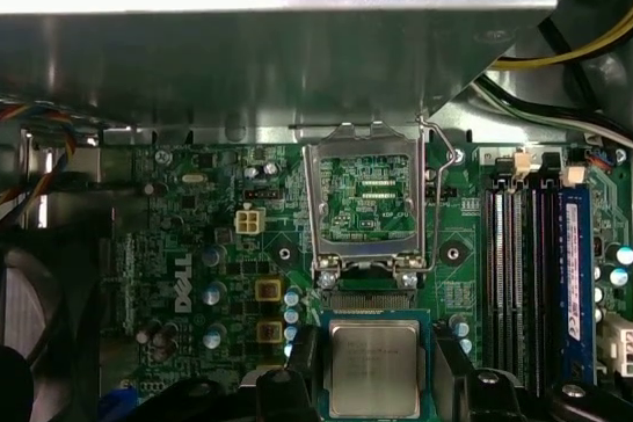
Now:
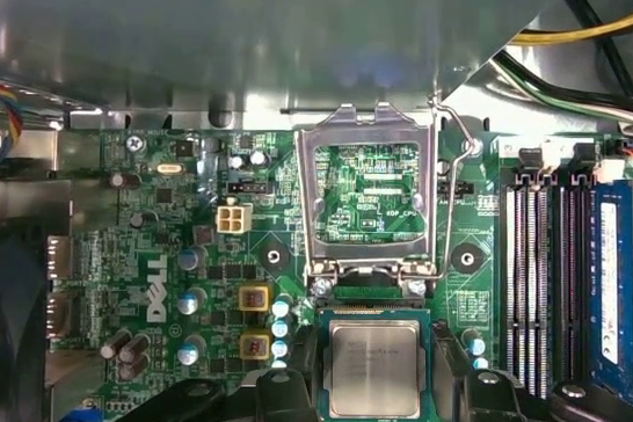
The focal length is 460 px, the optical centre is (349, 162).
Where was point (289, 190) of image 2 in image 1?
[297, 196]
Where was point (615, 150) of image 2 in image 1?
[580, 157]
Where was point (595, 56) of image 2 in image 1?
[563, 74]
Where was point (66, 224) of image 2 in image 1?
[110, 228]
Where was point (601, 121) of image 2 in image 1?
[569, 131]
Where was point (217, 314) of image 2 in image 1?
[235, 305]
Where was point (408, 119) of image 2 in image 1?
[399, 135]
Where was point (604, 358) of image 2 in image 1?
[570, 337]
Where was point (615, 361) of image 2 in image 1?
[578, 338]
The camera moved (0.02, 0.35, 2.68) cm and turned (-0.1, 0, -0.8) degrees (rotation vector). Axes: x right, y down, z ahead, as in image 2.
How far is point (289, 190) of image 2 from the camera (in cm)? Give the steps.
In image 1: (297, 196)
Lens distortion: small
Without the rotation = (297, 196) rotated by (0.1, 0, 0.8) degrees = (297, 194)
Shift in x = 297 - 289 = 8 px, too small to triangulate
Depth ≈ 18.1 cm
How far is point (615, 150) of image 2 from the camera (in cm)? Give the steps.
In image 1: (580, 157)
Lens distortion: small
Without the rotation = (580, 157) rotated by (0.1, 0, 0.8) degrees = (580, 159)
Shift in x = 580 - 615 = -35 px
Pixels from centre = 580 - 349 = 231 px
Depth = (focal length × move right - pixels from centre × move ahead) / shift = (460 × 0.02 - 231 × 2.68) / (-35) = (9.2 - 619.08) / (-35) = -609.88 / (-35) = 17.4 cm
